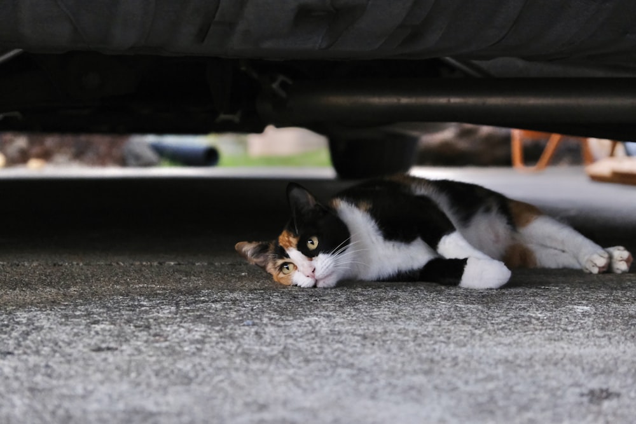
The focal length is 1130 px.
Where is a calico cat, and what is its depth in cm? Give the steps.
Location: (423, 238)
Endpoints: (241, 241), (629, 254)
Size in the image = sqrt((629 - 241)^2 + (254 - 241)^2) = 388 px
True size: about 52.0 cm
Depth = focal length * true size / size in the image = 1130 * 52.0 / 388 = 151.4 cm
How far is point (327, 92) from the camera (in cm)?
150.6
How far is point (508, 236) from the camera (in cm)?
164.7
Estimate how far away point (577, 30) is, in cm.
132.6
